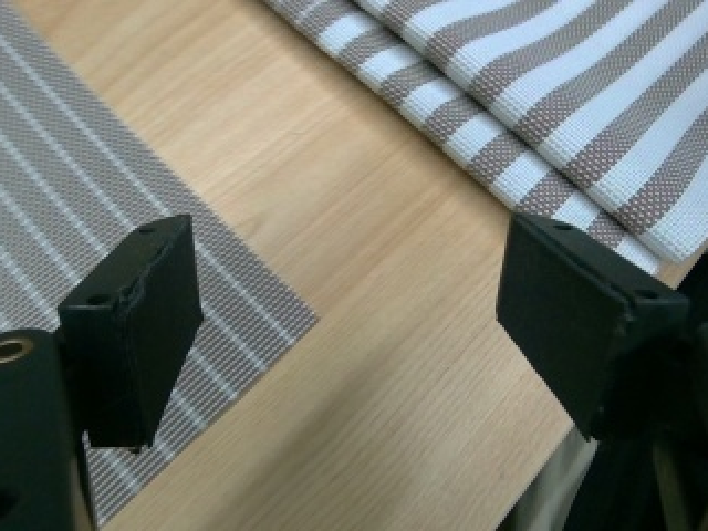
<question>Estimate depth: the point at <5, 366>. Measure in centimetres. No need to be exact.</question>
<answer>6</answer>
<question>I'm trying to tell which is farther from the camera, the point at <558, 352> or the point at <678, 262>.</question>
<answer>point at <678, 262></answer>
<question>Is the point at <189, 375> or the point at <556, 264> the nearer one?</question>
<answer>point at <556, 264></answer>
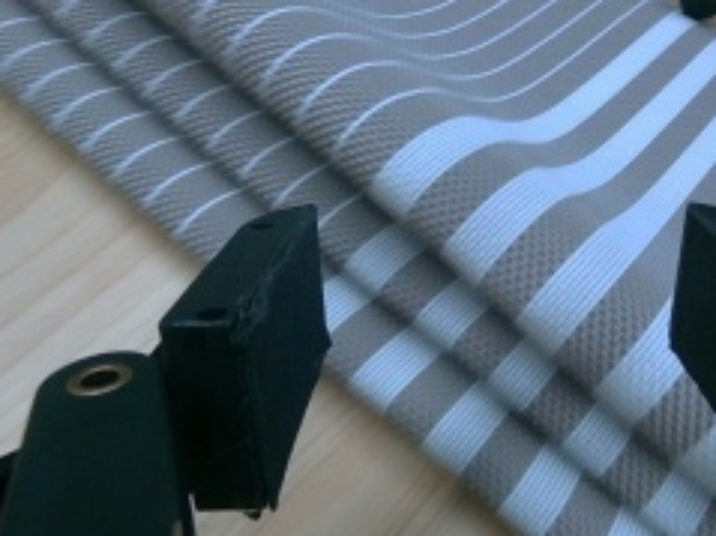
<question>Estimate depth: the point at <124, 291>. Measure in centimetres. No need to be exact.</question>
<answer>18</answer>
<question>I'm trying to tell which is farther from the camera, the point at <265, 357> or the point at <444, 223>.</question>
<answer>point at <444, 223></answer>
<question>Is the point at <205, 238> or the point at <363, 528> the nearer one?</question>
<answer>point at <363, 528></answer>
